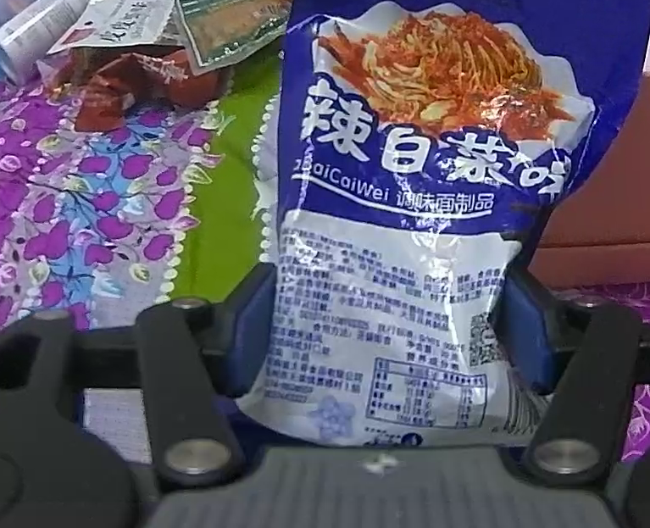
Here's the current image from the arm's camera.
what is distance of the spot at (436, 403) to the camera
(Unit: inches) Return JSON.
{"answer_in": 4.8}
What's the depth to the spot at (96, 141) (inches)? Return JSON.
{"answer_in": 17.1}
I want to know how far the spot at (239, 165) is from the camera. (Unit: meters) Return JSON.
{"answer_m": 0.383}
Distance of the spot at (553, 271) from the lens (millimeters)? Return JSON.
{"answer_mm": 265}
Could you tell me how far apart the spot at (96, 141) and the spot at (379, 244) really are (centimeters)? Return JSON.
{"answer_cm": 35.6}
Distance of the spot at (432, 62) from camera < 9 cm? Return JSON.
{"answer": false}
